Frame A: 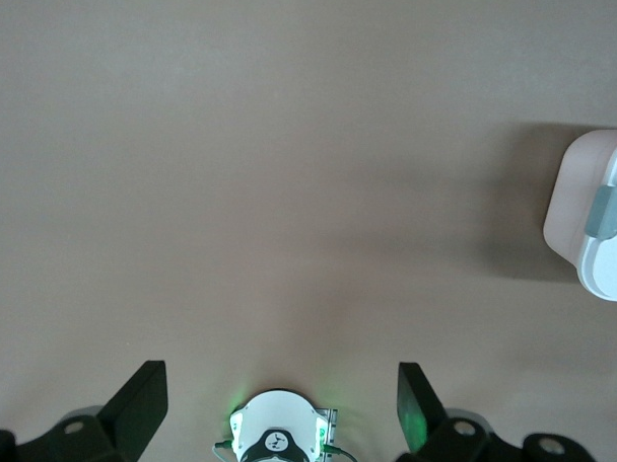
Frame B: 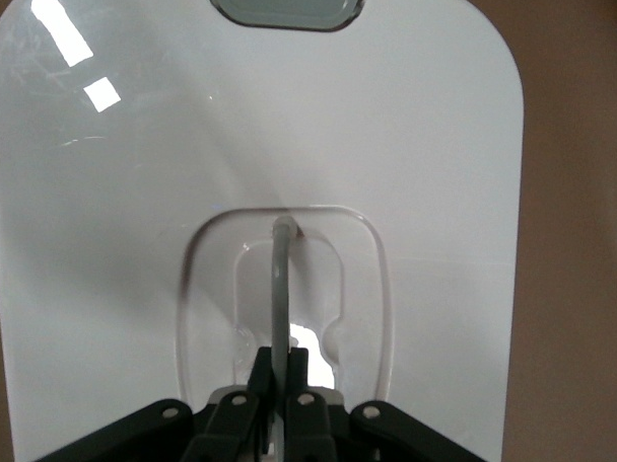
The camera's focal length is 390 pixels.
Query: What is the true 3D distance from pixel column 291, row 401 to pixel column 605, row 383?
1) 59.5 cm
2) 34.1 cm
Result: 1
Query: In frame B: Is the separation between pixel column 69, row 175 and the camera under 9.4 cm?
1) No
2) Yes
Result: 1
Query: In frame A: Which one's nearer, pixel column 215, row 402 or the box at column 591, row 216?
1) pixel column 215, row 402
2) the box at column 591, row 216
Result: 2
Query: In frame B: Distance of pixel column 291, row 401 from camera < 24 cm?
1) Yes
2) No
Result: 1
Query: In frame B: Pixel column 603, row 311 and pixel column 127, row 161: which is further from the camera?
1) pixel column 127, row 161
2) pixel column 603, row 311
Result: 2
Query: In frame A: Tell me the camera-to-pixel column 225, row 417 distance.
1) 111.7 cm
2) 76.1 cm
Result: 2
